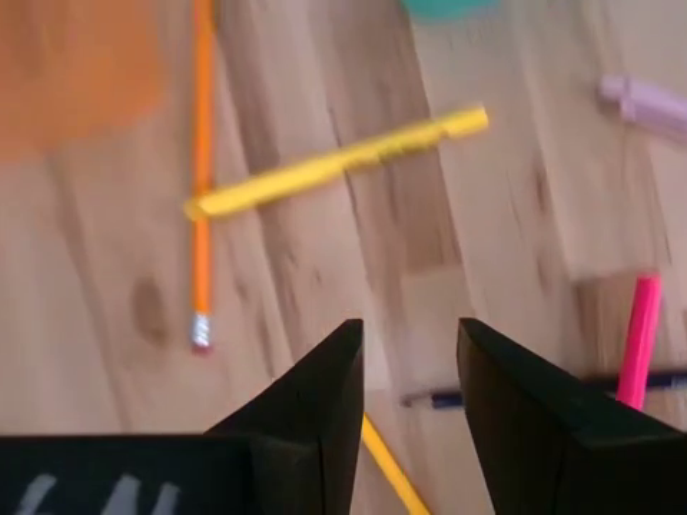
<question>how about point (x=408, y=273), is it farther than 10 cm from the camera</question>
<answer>Yes.</answer>
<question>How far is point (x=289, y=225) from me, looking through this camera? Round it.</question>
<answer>Depth: 22 cm.</answer>
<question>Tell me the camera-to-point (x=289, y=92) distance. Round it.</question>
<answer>Approximately 22 cm.</answer>
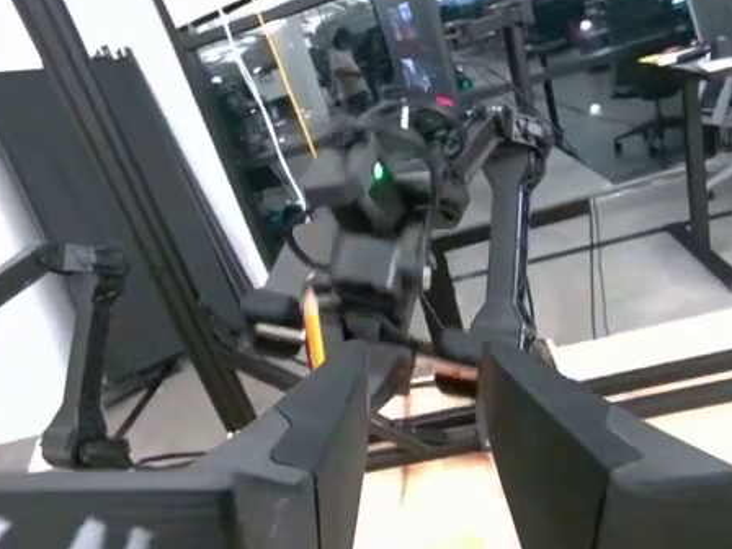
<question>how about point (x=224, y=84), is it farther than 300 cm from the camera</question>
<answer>Yes.</answer>
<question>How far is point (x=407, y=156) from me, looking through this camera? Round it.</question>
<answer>Depth: 40 cm.</answer>
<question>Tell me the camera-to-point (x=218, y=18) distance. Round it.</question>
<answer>Approximately 366 cm.</answer>
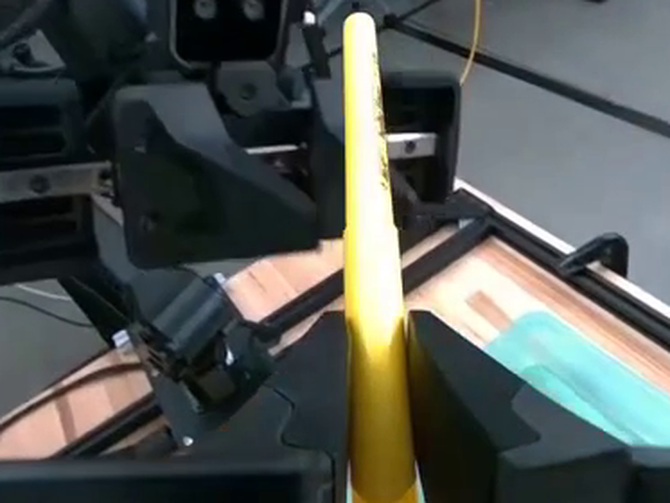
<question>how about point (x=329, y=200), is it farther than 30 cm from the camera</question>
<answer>No.</answer>
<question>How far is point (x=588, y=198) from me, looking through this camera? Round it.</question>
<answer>Depth: 191 cm.</answer>
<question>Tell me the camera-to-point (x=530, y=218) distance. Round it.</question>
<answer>Approximately 191 cm.</answer>
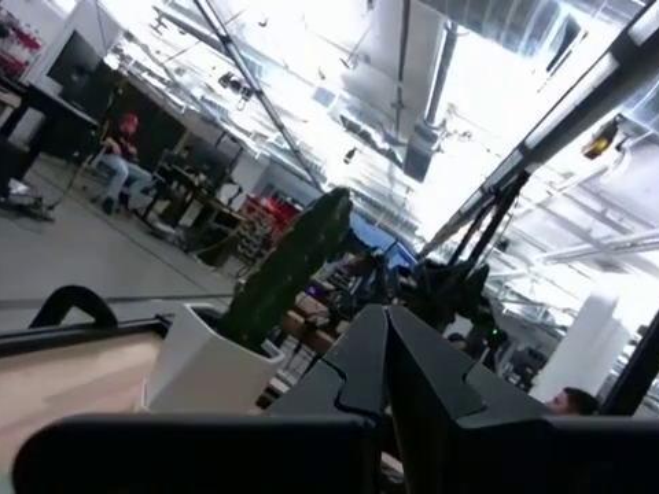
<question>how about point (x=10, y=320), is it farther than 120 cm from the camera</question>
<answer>Yes.</answer>
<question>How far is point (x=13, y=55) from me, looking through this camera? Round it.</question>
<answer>Depth: 384 cm.</answer>
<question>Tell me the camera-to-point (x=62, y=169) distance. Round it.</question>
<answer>Approximately 522 cm.</answer>
